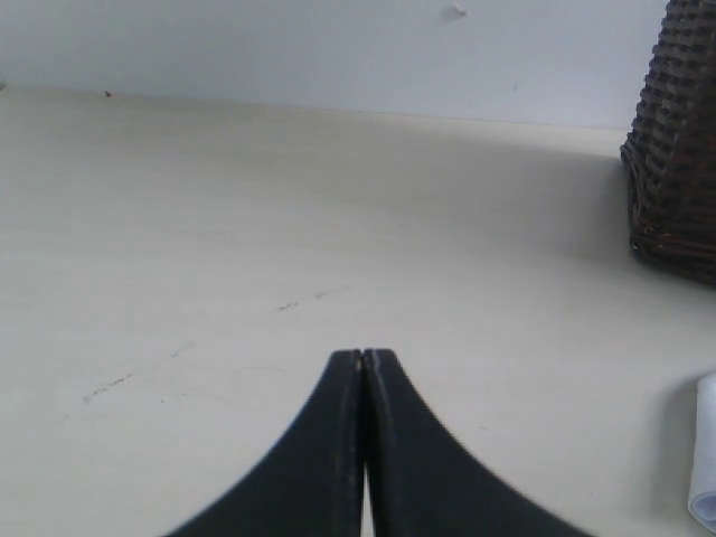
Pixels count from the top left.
(1) how far away is the shirt at pixel [704, 449] from the camera in this shot
Spell it out.
Solution: Thirty centimetres
(2) What's the distance from my viewpoint to the point at [379, 392]? Spell it out.
Solution: Ten centimetres
(3) So which is further, the point at [493, 520] or the point at [122, 413]?
Solution: The point at [122, 413]
(4) Estimate depth: the point at [345, 298]. Spell it out.
Solution: Thirty-eight centimetres
